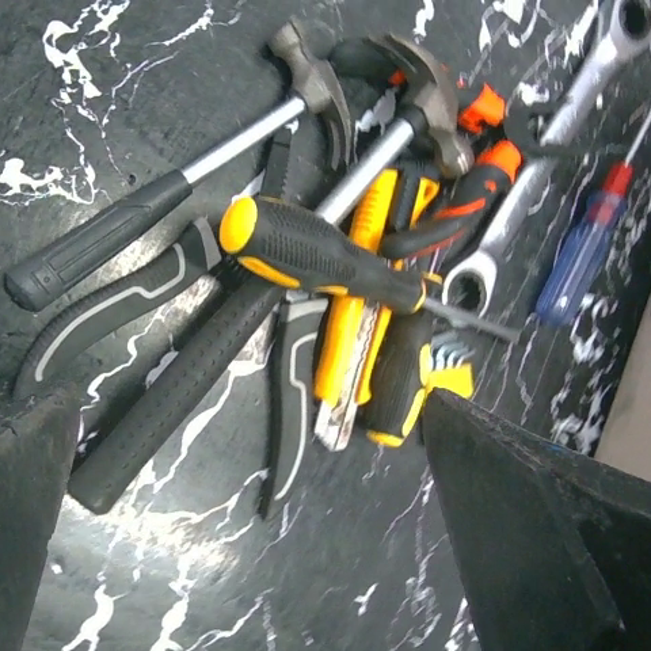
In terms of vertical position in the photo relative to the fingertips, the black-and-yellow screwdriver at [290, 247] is further up.
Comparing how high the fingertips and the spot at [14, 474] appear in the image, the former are higher.
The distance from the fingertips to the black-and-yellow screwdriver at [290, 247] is 79 mm.
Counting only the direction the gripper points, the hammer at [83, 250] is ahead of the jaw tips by 87 mm.
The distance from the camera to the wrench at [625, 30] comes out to 338 mm.
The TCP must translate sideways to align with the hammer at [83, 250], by 65 mm to the left.
